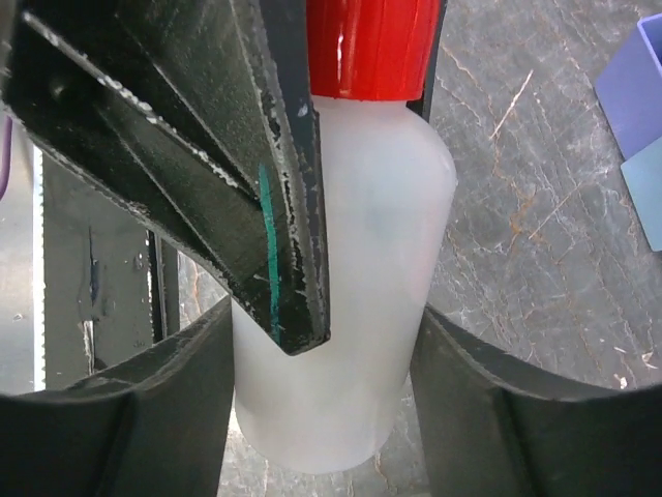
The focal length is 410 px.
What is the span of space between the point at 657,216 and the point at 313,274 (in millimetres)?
312

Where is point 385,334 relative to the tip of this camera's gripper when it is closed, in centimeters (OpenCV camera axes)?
(1.7, 0.2, -4.3)

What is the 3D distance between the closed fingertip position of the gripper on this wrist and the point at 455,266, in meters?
0.206

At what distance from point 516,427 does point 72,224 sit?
1.456ft

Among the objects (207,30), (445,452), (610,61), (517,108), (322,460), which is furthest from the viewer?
(517,108)

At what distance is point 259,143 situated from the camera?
0.070 m

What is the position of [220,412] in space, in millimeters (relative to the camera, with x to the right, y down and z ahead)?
(-31, 46, 115)

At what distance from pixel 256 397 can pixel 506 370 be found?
0.074 metres

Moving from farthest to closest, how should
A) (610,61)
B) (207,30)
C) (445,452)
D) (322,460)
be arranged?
(610,61), (322,460), (445,452), (207,30)

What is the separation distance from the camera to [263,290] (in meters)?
0.086

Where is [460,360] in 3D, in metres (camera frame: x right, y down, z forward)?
(0.028, 0.024, 0.087)

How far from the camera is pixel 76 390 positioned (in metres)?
0.070

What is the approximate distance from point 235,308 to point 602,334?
296 millimetres

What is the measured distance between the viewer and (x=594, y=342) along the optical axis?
0.300 metres

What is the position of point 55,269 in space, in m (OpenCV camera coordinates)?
(-0.270, 0.020, 0.394)

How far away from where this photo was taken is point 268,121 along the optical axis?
0.065m

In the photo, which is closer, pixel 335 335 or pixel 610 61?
pixel 335 335

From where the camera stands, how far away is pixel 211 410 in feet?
0.346

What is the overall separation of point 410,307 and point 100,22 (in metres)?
0.090

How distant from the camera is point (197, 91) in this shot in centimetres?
7.1

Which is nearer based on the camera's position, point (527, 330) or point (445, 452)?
point (445, 452)

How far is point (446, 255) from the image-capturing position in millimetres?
330

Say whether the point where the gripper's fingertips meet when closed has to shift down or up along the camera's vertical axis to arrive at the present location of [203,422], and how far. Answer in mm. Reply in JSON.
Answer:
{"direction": "down", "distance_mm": 22}

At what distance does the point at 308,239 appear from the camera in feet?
0.248

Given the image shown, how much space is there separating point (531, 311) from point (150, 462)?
0.306 meters

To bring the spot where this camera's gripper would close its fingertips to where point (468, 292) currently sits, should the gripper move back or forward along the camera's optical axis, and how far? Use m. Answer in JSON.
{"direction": "forward", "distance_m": 0.173}

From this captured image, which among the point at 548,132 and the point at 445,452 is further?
the point at 548,132
